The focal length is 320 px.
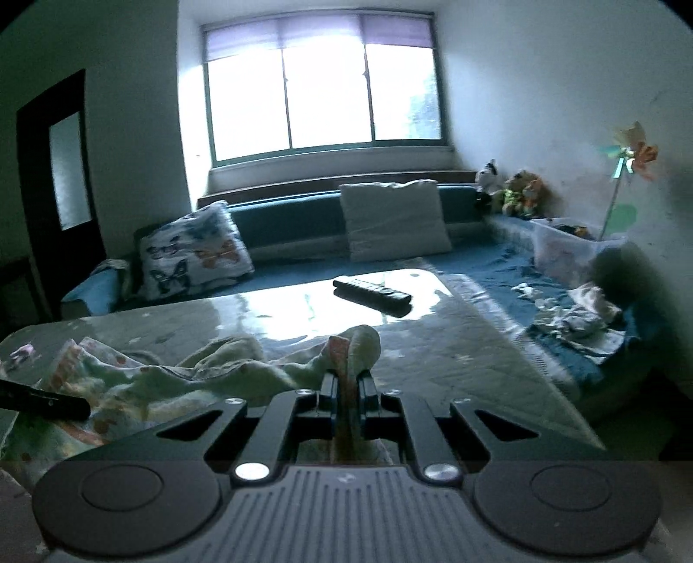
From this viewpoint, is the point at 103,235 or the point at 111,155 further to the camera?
the point at 103,235

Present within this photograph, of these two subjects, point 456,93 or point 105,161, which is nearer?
point 105,161

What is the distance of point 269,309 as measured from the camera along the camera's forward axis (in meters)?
0.567

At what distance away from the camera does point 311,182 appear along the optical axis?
2.210m

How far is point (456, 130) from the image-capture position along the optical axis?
2361mm

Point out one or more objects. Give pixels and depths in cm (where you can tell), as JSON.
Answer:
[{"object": "clear box", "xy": [568, 247]}, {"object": "blue sofa", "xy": [295, 221], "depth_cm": 187.3}, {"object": "black remote", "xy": [373, 297], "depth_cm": 55.3}, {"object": "garment", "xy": [186, 377], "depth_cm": 23.5}]

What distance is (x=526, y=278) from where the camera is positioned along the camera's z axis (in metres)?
1.298

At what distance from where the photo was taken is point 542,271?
132.8cm

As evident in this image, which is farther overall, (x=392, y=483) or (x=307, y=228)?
(x=307, y=228)

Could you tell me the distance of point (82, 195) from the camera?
1.929m

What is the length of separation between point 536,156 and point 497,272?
2.688 ft

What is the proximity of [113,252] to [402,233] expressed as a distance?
199.1 centimetres

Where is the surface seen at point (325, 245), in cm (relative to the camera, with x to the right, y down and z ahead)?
(-12.6, -32.7, 191.6)

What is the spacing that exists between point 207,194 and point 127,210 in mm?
684

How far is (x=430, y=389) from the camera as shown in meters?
0.338

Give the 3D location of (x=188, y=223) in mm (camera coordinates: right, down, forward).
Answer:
(-903, -438, 1659)

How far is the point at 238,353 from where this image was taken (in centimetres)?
26.4

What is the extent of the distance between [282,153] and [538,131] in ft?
6.479
